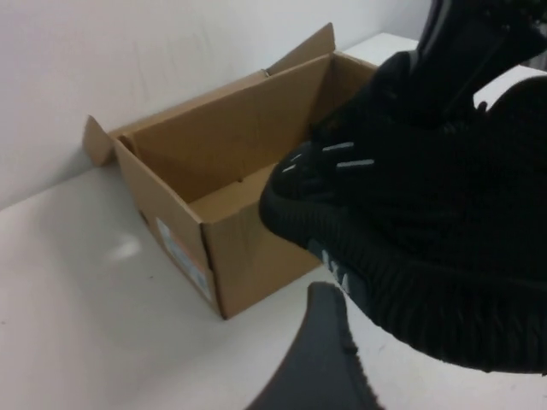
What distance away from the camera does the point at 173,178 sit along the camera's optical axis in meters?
0.638

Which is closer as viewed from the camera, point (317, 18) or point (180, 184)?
point (180, 184)

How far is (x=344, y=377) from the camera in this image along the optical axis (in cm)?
7.1

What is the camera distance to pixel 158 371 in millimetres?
473

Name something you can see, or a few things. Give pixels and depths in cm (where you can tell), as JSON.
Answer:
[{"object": "box", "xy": [222, 248], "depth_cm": 45.1}, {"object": "shoe", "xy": [427, 196]}]

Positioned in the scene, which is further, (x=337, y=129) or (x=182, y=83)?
(x=182, y=83)

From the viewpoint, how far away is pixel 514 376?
1.414 ft

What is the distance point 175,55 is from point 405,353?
1.798 ft

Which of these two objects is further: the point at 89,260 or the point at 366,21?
the point at 366,21

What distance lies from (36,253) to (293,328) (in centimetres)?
33.6

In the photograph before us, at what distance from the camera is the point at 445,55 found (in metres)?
0.253

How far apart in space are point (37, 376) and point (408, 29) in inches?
37.46

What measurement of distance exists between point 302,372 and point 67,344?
0.493m

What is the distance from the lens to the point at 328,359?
76 mm

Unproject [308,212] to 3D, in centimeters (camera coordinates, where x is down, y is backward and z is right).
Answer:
(-0.2, -27.9, 2.1)

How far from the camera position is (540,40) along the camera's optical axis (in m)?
0.238

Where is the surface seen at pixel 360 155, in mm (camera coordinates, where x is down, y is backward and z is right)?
(-31, -267, 46)

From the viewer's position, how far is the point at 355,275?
234 mm
